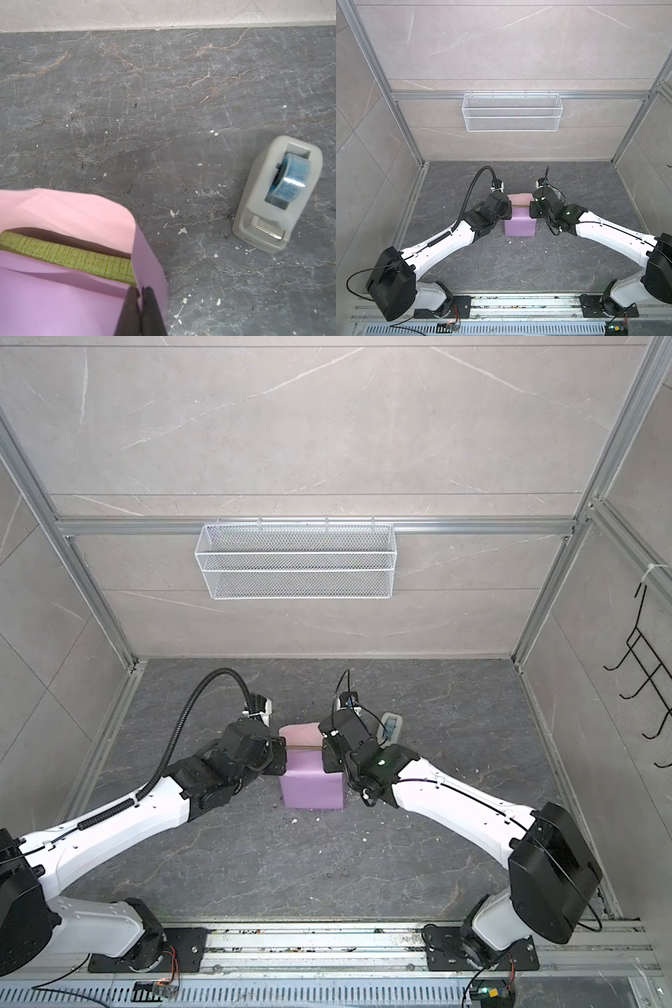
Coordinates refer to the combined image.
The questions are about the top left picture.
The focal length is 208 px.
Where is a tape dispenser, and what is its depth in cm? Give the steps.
Location: (276, 197)
Endpoints: (251, 244), (300, 140)
Span in the image = √((300 - 251)² + (244 - 140)²) = 115 px
Physical span ≈ 12.1 cm
Depth = focal length · physical span / span in the image = 208 · 12.1 / 115 = 21.9 cm
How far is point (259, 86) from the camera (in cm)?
32.3
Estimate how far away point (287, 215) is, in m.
0.222
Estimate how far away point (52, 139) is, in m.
0.345
